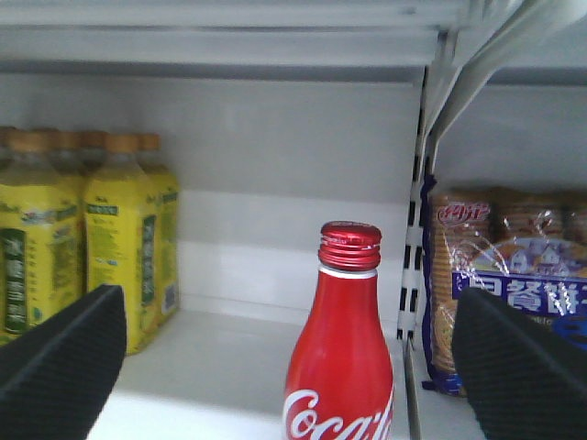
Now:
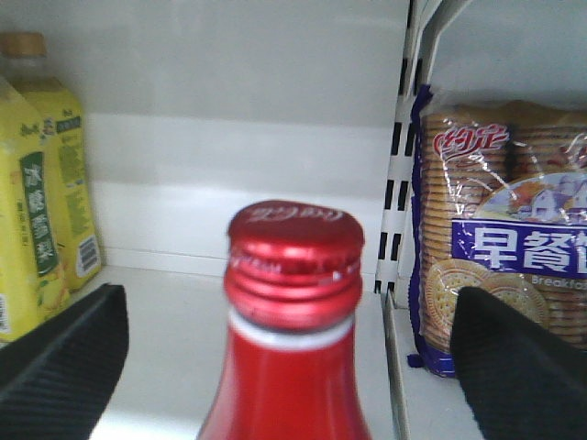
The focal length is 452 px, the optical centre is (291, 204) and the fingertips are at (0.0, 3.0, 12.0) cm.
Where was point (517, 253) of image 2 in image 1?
[502, 296]
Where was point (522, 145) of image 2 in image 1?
[501, 217]
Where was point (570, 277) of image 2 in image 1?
[543, 315]
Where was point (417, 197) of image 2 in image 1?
[427, 255]
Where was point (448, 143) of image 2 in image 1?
[447, 215]
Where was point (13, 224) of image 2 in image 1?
[132, 264]
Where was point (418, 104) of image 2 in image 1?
[426, 187]
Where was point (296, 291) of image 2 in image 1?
[352, 251]
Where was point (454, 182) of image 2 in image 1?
[453, 244]
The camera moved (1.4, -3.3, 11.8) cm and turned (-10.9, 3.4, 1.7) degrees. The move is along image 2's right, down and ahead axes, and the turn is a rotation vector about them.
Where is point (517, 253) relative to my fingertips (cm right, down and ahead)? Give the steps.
Same point in image 1: (502, 296)
Lens distortion: small
Without the rotation = (502, 296) rotated by (10.9, -3.4, -1.7) degrees = (468, 202)
Disparity in y = 202 − 253 = -51 px
Pixels from centre = 202 − 204 = -2 px
Depth = (focal length × move down − pixels from centre × move ahead) / disparity = (452 × (-3.3) − (-2) × 11.8) / (-51) = (-1491.6 − (-23.6)) / (-51) = -1468 / (-51) = 28.8 cm
Right of the camera = (x − centre x) × depth / focal length = (517 − 291) × 28.8 / 452 = 14.4 cm
Down from the camera = (y − centre y) × depth / focal length = (253 − 204) × 28.8 / 452 = 3.1 cm
Offset = (right, down, depth) − fingertips = (14.4, 3.1, 28.8) − (0.0, 3.0, 12.0) = (14.4, 0.1, 16.8) cm
Between the fingers? no
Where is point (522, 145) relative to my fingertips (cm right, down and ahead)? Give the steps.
Same point in image 1: (501, 217)
Lens distortion: small
Without the rotation = (501, 217) rotated by (10.9, -3.4, -1.7) degrees = (471, 125)
Disparity in x = 471 − 522 = -51 px
Pixels from centre = 471 − 291 = 180 px
Depth = (focal length × move right − pixels from centre × move ahead) / disparity = (452 × 1.4 − 180 × 11.8) / (-51) = (632.8 − 2124) / (-51) = -1491.2 / (-51) = 29.2 cm
Right of the camera = (x − centre x) × depth / focal length = (522 − 291) × 29.2 / 452 = 14.9 cm
Down from the camera = (y − centre y) × depth / focal length = (145 − 204) × 29.2 / 452 = -3.8 cm
Offset = (right, down, depth) − fingertips = (14.9, -3.8, 29.2) − (0.0, 3.0, 12.0) = (14.9, -6.8, 17.2) cm
Between the fingers? no
